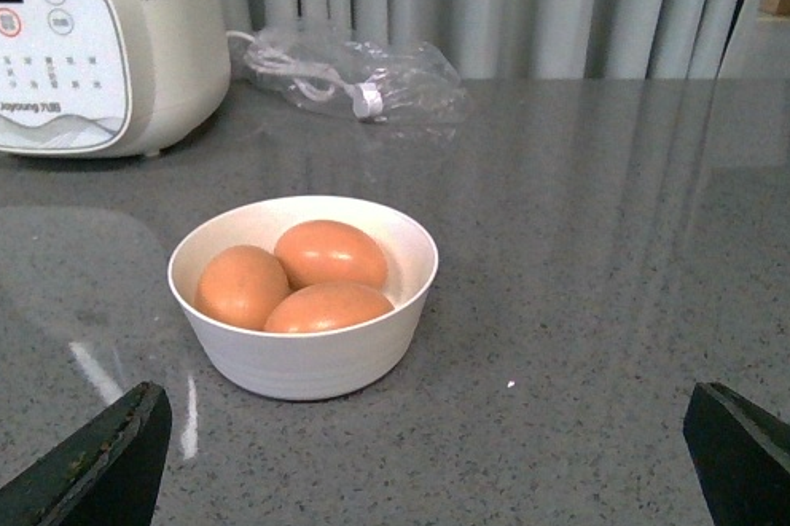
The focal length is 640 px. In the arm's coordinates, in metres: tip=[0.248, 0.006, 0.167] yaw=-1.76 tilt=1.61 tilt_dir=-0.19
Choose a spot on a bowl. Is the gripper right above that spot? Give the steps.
Bowl: pixel (309, 354)
Spot straight below the gripper: below the image
Offset right in the image ≈ -0.032 m
Offset up in the image ≈ 0.117 m
Image right, in the arm's axes = (cos(yaw), sin(yaw)) = (cos(-1.76), sin(-1.76)) = (-0.188, -0.982)
Image up, in the arm's axes = (-sin(yaw), cos(yaw)) = (0.982, -0.188)
Move = offset right * image right + offset up * image up = -0.032 * (-0.188, -0.982) + 0.117 * (0.982, -0.188) = (0.121, 0.009) m
Goal = tip + move = (0.248, 0.006) + (0.121, 0.009) = (0.369, 0.015) m
Distance to move = sqrt(0.121^2 + 0.009^2) = 0.121 m
Lined up (within 0.02 m)? 0.121 >= 0.02, so no
